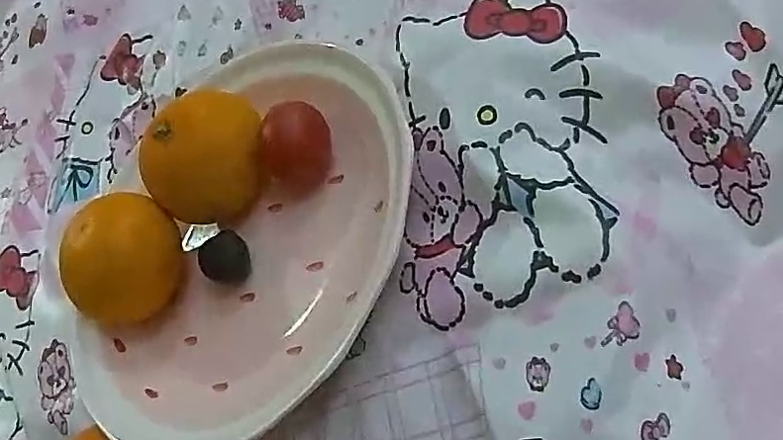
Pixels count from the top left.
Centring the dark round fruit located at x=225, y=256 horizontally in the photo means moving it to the right.
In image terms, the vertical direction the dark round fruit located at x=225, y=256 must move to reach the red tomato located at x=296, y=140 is up.
